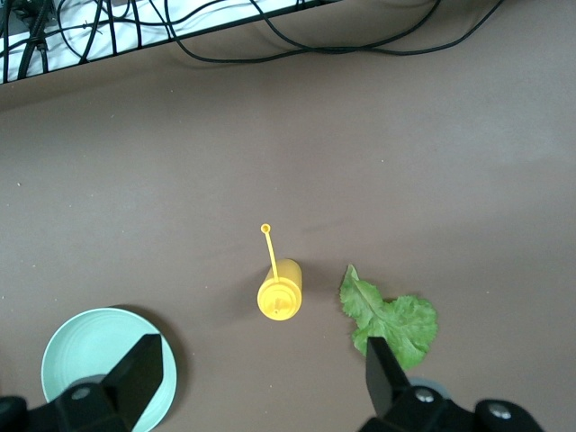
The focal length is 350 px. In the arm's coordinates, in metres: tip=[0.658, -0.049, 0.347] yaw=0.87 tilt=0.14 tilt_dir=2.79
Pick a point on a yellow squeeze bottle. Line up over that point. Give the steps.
Yellow squeeze bottle: pixel (279, 293)
Where the gripper would land: (289, 268)
Offset right in the picture ≈ -0.008 m
Offset up in the picture ≈ -0.016 m
Picture right, in the arm's axes = (cos(yaw), sin(yaw)) = (cos(0.87), sin(0.87)) = (0.645, 0.764)
Picture up, in the arm's axes = (-sin(yaw), cos(yaw)) = (-0.764, 0.645)
Move = offset right · picture right + offset up · picture up = -0.008 · (0.645, 0.764) + (-0.016) · (-0.764, 0.645) = (0.007, -0.016) m
New position = tip + move = (0.658, -0.049) + (0.007, -0.016) = (0.665, -0.065) m
Length of the move = √(0.007² + (-0.016)²) = 0.017 m
Lined up to begin with (within 0.02 m)? 0.017 < 0.02, so yes
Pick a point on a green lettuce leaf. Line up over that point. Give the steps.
Green lettuce leaf: pixel (391, 324)
Where the gripper would land: (289, 268)
Offset right in the picture ≈ 0.140 m
Offset up in the picture ≈ -0.090 m
Picture right, in the arm's axes = (cos(yaw), sin(yaw)) = (cos(0.87), sin(0.87)) = (0.645, 0.764)
Picture up, in the arm's axes = (-sin(yaw), cos(yaw)) = (-0.764, 0.645)
Move = offset right · picture right + offset up · picture up = 0.140 · (0.645, 0.764) + (-0.090) · (-0.764, 0.645) = (0.159, 0.049) m
New position = tip + move = (0.658, -0.049) + (0.159, 0.049) = (0.817, 0.000) m
Length of the move = √(0.159² + 0.049²) = 0.166 m
Lined up to begin with (within 0.02 m)? 0.166 ≥ 0.02, so no
